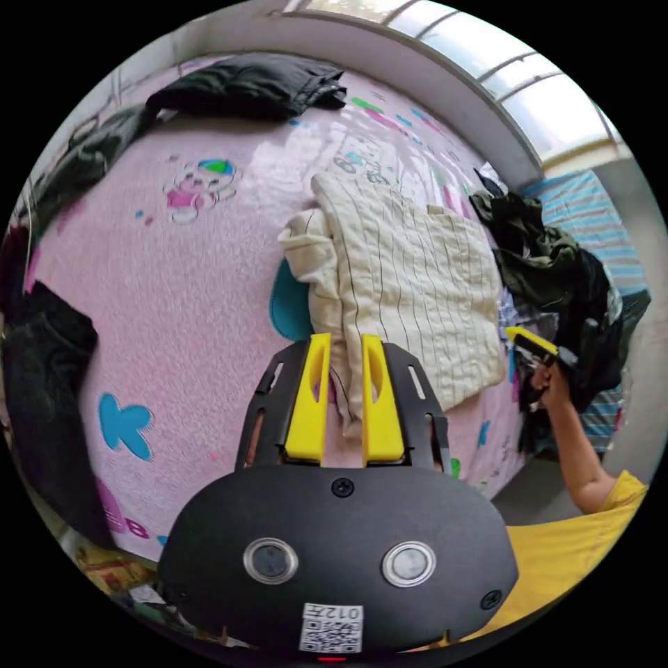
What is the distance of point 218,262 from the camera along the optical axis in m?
0.184

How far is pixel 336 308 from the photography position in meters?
0.192

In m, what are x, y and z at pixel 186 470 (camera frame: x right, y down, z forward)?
(-0.166, 0.144, 0.149)

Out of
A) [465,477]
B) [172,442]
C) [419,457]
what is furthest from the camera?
[465,477]

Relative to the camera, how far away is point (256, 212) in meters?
0.204

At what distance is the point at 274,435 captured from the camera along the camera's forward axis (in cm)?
6.5

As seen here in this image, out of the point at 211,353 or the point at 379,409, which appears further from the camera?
the point at 211,353

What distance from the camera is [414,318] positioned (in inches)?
9.45

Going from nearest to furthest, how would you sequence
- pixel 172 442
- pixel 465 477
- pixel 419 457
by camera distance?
pixel 419 457 < pixel 172 442 < pixel 465 477

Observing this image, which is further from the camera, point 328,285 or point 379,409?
point 328,285

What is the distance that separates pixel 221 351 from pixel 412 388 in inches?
7.12

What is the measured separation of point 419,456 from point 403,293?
0.204 m

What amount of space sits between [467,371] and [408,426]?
0.275 metres

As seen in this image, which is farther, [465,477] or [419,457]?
[465,477]

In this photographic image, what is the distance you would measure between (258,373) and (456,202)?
2.068ft

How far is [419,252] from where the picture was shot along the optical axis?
258mm

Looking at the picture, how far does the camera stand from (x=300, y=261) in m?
0.179

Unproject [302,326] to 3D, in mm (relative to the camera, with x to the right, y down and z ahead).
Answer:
(-37, -15, 217)

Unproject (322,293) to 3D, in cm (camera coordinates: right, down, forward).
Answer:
(-1.2, -4.4, 18.4)

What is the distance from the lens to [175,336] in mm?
162

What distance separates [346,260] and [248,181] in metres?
0.191

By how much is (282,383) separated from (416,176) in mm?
532

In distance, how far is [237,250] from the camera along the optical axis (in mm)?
194
